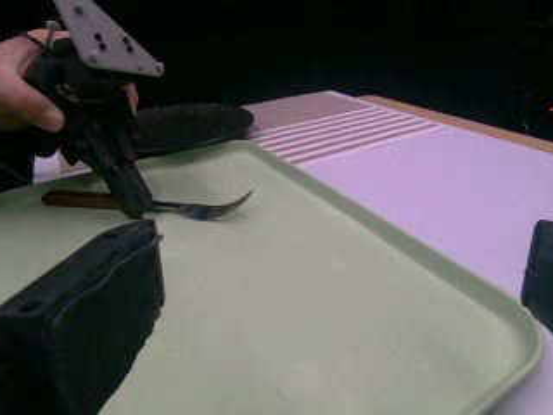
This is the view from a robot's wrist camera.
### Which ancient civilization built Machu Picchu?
Machu Picchu was built by the Inca in the 15th century.

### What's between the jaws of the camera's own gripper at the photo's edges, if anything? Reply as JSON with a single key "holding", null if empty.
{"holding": null}

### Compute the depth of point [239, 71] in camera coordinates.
78.2 centimeters.

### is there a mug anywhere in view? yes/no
No, no mug visible.

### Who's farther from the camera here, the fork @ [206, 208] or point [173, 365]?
The fork @ [206, 208].

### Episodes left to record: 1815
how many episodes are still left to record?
1815 episodes

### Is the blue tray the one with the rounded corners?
The tray with the rounded corners is pale green, not blue.

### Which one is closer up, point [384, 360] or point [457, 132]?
Point [384, 360].

